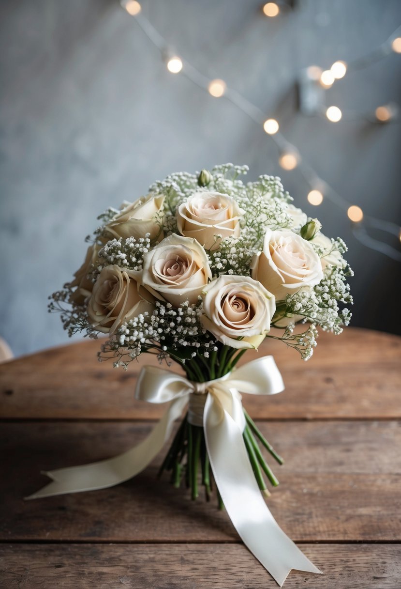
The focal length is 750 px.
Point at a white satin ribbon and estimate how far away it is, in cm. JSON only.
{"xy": [218, 455], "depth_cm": 62.0}
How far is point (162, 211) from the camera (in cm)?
60.9
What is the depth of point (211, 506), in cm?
63.3
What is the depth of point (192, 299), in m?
0.564
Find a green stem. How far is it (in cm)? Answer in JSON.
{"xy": [196, 459], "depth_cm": 64.3}
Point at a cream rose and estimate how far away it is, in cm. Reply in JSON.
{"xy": [237, 311], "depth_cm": 55.0}
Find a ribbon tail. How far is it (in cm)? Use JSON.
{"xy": [114, 465], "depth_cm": 67.1}
